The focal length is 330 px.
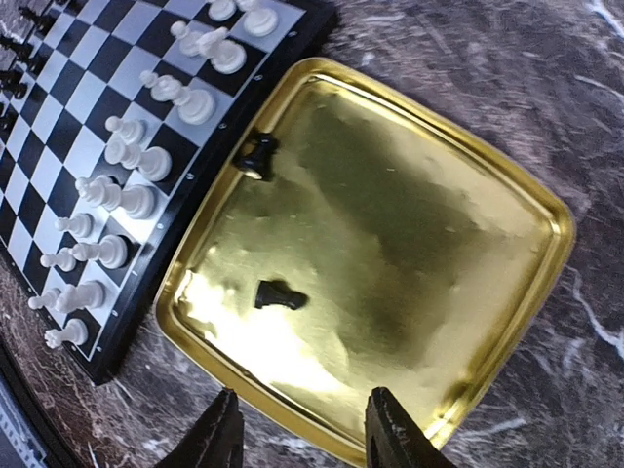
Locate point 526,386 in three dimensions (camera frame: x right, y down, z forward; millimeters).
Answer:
(128, 87, 148)

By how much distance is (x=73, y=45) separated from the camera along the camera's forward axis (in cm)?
19.1

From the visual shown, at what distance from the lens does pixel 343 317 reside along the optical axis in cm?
16.6

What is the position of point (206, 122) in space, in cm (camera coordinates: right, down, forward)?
(-5.1, -6.0, 16.6)

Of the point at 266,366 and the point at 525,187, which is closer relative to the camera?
the point at 525,187

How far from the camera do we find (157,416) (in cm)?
18.9

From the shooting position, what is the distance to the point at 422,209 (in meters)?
0.160

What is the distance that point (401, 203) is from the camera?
16.2 centimetres

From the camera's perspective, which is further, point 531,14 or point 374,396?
point 531,14

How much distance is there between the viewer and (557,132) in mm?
146

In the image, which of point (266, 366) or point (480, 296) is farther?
point (266, 366)

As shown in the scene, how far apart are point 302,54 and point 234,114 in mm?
49

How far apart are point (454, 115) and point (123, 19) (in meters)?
0.230

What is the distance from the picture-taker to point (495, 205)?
152mm

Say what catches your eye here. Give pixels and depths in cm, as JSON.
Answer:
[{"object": "yellow tray", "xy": [439, 245], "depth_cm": 15.8}]

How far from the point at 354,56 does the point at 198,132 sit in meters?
0.096

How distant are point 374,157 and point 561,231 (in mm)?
108

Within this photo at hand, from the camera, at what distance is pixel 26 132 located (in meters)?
0.198
